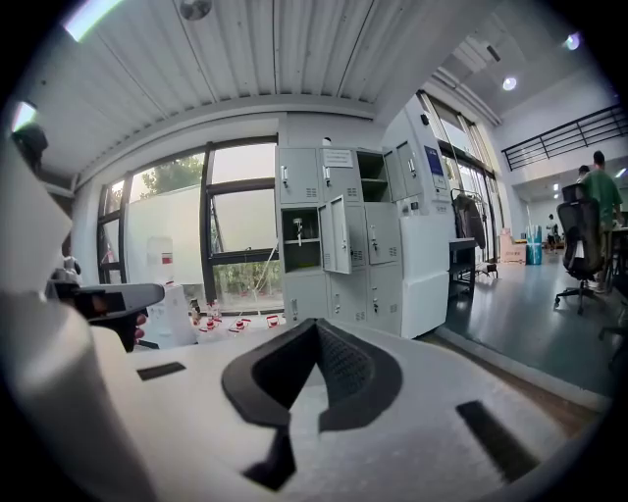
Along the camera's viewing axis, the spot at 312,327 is 10 centimetres out.
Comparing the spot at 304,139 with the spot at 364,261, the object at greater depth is the spot at 304,139.
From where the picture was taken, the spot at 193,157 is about 149 centimetres away.
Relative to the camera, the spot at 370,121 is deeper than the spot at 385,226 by 50 centimetres.
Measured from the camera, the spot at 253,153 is 163 centimetres away.
